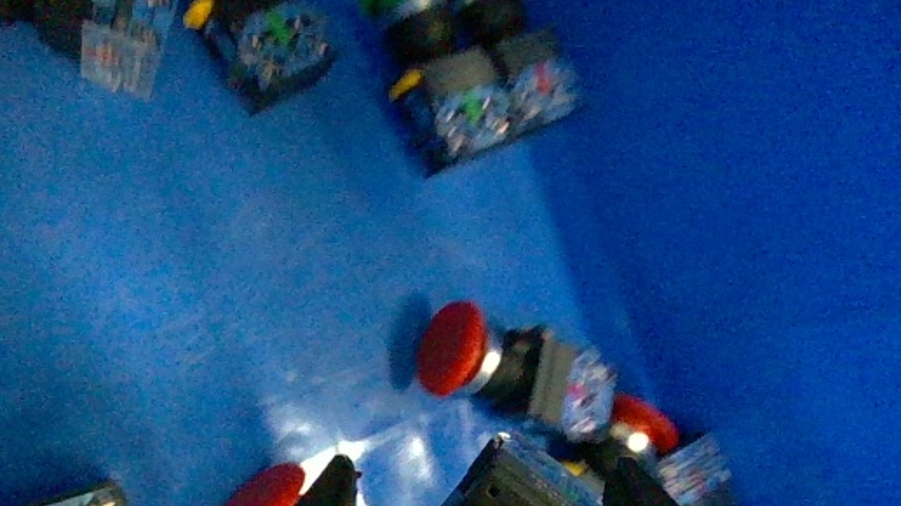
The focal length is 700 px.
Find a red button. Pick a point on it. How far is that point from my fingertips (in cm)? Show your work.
Where the fingertips would meet: at (478, 472), depth ≈ 10.2 cm
Red button: at (455, 342), depth ≈ 26.0 cm
Forward = object depth - fingertip depth = 26.0 - 10.2 = 15.8 cm
Right of the fingertips ≈ 0.5 cm
Down from the fingertips ≈ -1.5 cm
Total distance = √(forward² + right² + down²) = √(15.8² + 0.5² + (-1.5)²) = 15.9 cm
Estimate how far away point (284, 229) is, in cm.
26.1
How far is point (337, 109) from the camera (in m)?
0.278
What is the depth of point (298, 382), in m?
0.253
